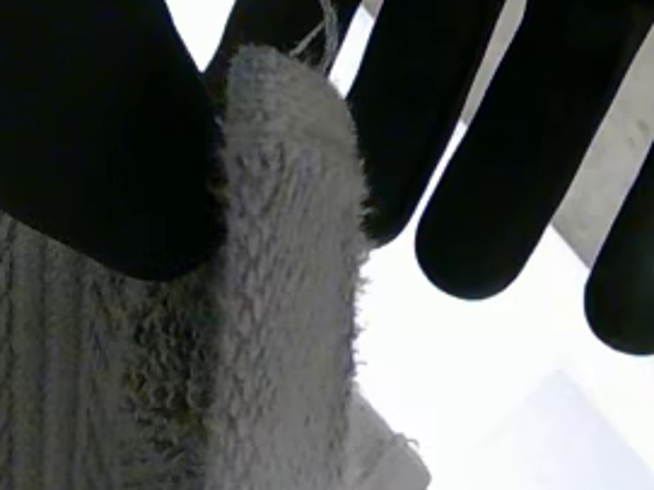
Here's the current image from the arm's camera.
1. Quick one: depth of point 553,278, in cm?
55.8
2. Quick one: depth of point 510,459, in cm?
36.4
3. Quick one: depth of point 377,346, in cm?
35.1
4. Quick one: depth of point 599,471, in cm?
41.7
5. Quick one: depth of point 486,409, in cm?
37.8
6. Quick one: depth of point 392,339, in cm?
36.3
